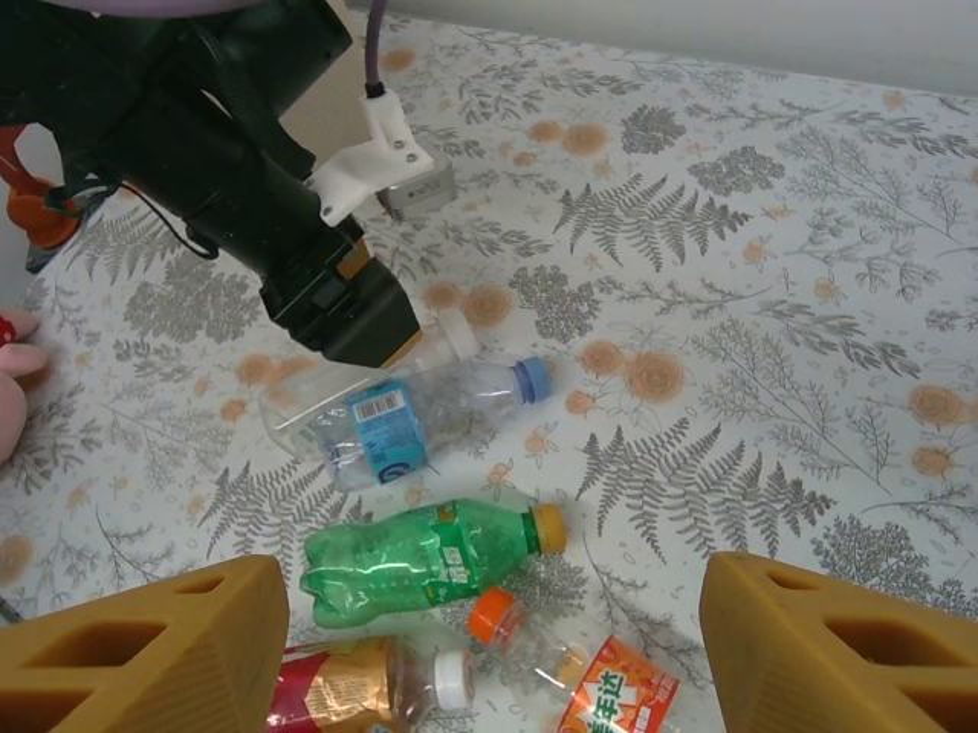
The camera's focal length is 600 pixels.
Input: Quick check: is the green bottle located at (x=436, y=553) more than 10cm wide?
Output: No
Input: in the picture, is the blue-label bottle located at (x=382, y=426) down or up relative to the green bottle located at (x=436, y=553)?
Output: Up
